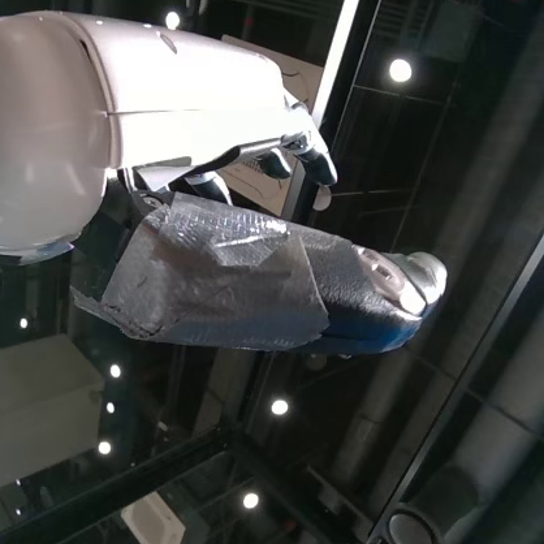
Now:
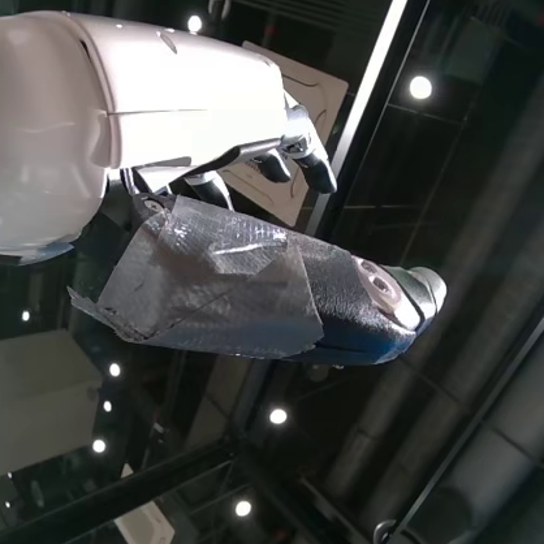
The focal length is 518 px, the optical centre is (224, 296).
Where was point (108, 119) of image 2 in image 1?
moved
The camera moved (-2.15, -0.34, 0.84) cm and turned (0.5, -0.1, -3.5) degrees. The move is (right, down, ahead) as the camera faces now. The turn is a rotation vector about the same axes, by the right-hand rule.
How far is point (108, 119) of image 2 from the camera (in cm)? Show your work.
Match in image 1: it moved, so can't triangulate
Depth ≈ 14.7 cm
